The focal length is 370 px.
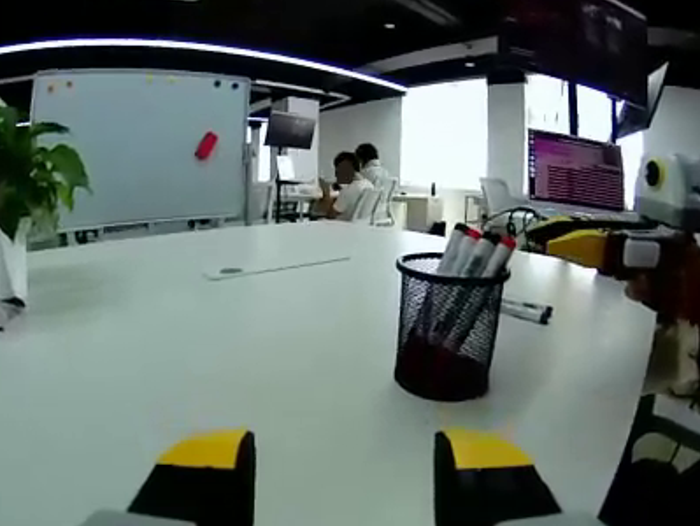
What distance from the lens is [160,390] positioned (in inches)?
10.13

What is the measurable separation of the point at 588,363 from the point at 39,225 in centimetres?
72.4

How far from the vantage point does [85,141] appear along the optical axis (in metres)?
1.021

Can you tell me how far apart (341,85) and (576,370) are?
21.425ft

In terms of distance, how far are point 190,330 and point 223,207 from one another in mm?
1158

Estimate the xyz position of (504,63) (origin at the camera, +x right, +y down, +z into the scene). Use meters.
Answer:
(0.426, -0.544, 0.847)

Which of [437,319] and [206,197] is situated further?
[206,197]

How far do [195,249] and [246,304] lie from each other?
426mm

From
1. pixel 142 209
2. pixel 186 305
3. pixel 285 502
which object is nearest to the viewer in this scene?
pixel 285 502

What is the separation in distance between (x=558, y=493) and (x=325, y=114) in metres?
7.226

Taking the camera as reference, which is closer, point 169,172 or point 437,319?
point 437,319

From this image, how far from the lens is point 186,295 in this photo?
0.490 meters

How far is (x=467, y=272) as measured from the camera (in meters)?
0.276

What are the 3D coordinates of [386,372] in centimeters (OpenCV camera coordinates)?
(3.3, 9.5, 31.3)

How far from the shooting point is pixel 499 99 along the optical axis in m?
4.615

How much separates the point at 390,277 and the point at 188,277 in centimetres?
34.0

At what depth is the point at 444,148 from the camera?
5.297 m

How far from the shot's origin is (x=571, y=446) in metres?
0.199

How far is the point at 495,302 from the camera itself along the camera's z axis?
0.257m

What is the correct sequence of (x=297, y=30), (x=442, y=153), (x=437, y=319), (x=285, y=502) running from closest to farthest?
1. (x=285, y=502)
2. (x=437, y=319)
3. (x=297, y=30)
4. (x=442, y=153)

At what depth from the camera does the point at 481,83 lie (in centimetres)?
475.3

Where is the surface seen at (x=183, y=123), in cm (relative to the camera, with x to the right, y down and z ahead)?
(-63.6, -54.2, 125.5)

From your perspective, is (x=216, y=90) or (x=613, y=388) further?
(x=216, y=90)
